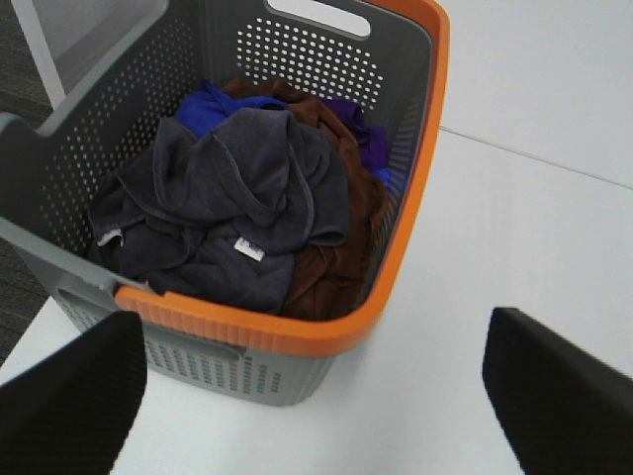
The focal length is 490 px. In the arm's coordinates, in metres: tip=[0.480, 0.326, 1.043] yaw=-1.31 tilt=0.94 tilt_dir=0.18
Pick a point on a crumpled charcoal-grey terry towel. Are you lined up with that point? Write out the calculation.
Crumpled charcoal-grey terry towel: at (223, 212)
Where the gripper would land if lowered vertically: (258, 473)
Offset right in the picture ≈ -0.047 m
Offset up in the picture ≈ 0.188 m
Picture right, in the arm's axes = (cos(yaw), sin(yaw)) = (cos(-1.31), sin(-1.31)) = (0.258, -0.966)
Picture up, in the arm's axes = (-sin(yaw), cos(yaw)) = (0.966, 0.258)
Move = offset right × picture right + offset up × picture up = -0.047 × (0.258, -0.966) + 0.188 × (0.966, 0.258) = (0.169, 0.094) m
Goal = tip + move = (0.480, 0.326) + (0.169, 0.094) = (0.649, 0.420) m
Length of the move = √(0.169² + 0.094²) = 0.193 m
Lined up (within 0.02 m)? 0.193 ≥ 0.02, so no
